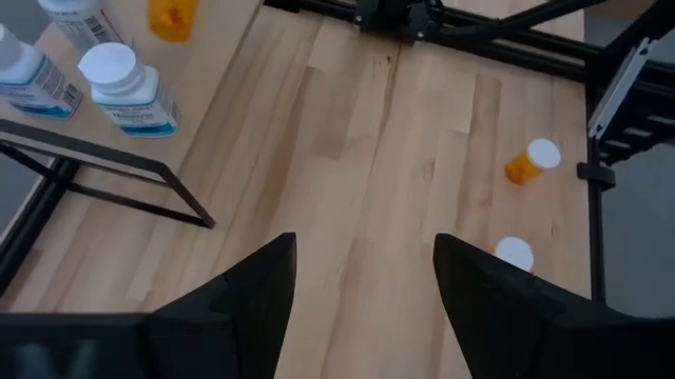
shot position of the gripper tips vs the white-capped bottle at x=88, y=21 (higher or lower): lower
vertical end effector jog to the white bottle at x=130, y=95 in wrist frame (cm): 3.7 up
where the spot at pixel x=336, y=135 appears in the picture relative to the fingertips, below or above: above
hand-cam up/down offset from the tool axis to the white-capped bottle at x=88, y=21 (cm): 9.7 up
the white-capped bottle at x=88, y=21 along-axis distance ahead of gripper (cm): 24.1
